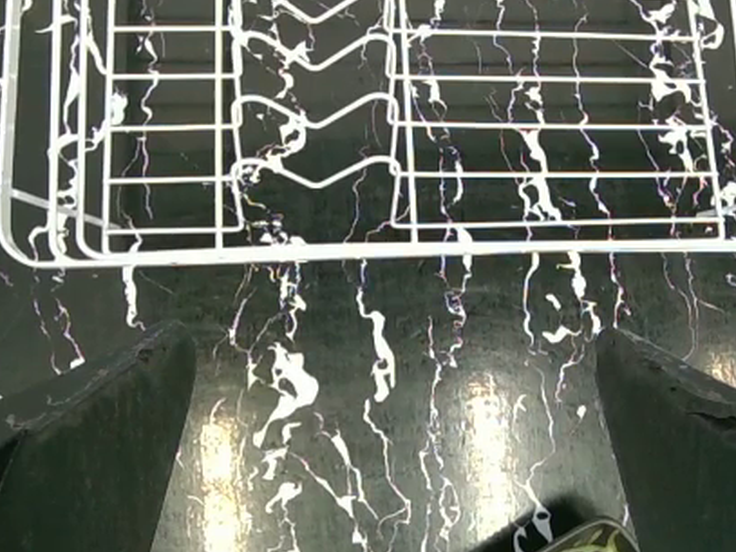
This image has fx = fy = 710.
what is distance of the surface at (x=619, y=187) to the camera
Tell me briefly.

Its depth is about 442 mm.

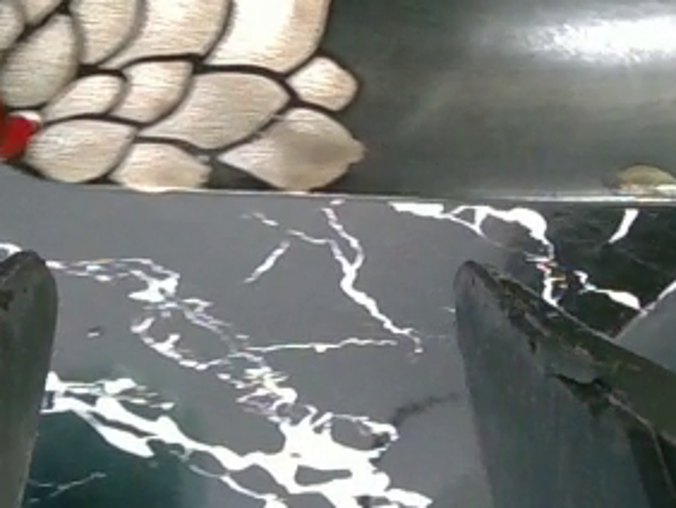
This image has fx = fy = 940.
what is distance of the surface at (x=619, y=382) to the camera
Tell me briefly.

Its depth is about 97 mm.

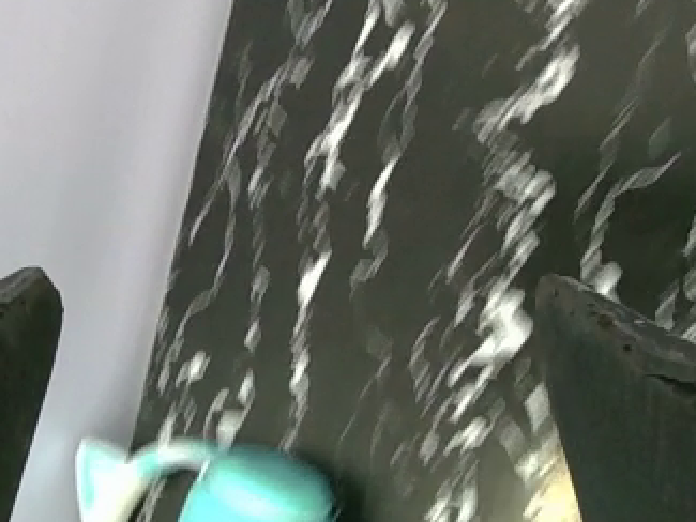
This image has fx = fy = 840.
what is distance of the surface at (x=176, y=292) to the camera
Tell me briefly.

Its depth is about 580 mm.

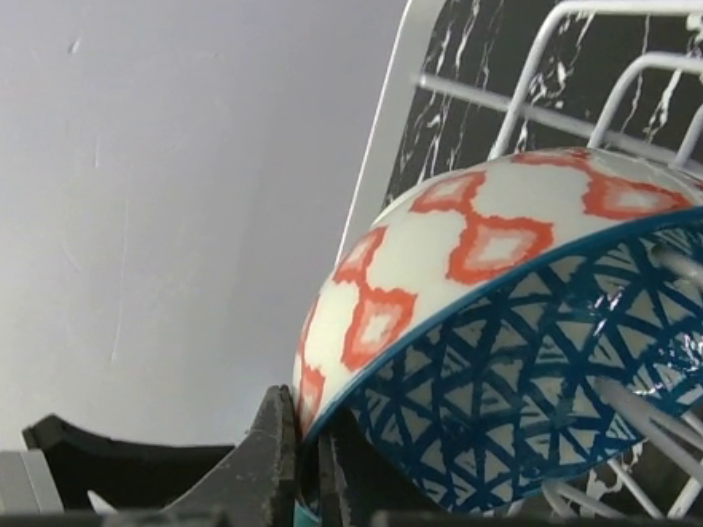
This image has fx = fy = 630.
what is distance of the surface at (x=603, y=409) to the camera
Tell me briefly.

Its depth is about 174 mm.

